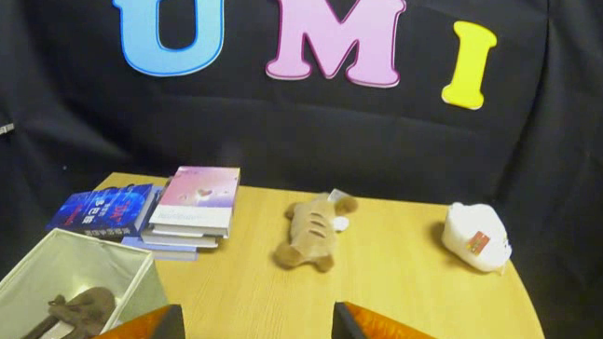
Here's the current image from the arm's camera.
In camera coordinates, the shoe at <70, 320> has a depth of 11.3 inches.
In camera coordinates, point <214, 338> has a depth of 15.7 inches.
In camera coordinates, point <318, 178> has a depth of 36.0 inches.
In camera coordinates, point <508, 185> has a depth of 36.4 inches.
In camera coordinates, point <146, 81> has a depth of 30.2 inches.
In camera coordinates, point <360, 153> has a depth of 34.3 inches.
